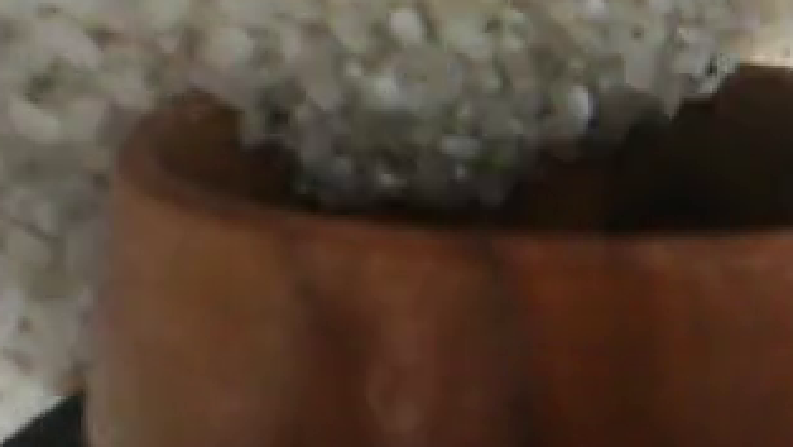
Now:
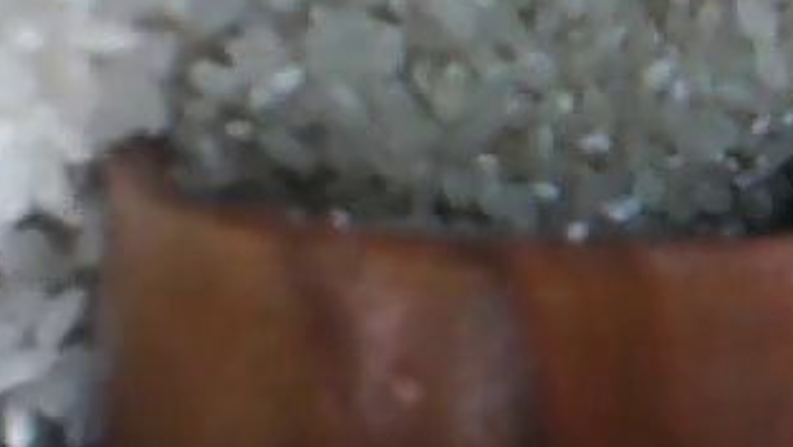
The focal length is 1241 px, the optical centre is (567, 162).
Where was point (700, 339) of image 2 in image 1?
moved
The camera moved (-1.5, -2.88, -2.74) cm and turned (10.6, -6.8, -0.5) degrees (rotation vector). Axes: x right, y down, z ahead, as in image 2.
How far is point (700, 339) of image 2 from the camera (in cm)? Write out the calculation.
Same point in image 1: it moved, so can't triangulate
Depth by eye ≈ 6.8 cm
